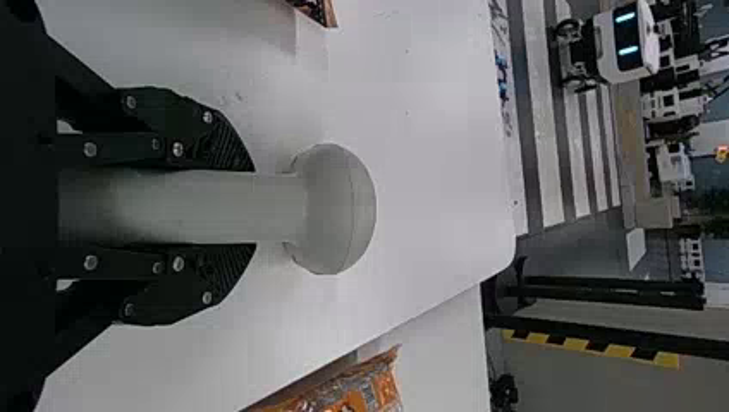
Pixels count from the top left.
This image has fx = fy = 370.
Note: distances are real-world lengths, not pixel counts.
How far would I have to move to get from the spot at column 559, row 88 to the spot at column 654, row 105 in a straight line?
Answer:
Around 547.1 centimeters, point to point.
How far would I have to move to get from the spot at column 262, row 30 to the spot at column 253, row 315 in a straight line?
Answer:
Around 17.2 centimeters, point to point.
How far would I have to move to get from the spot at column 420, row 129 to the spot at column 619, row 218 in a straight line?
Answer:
Around 600.7 centimeters, point to point.
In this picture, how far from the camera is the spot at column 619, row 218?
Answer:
I'd estimate 524.0 centimeters.
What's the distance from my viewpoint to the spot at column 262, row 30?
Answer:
23.1 centimeters or so.
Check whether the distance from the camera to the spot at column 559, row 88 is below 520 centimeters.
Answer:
yes
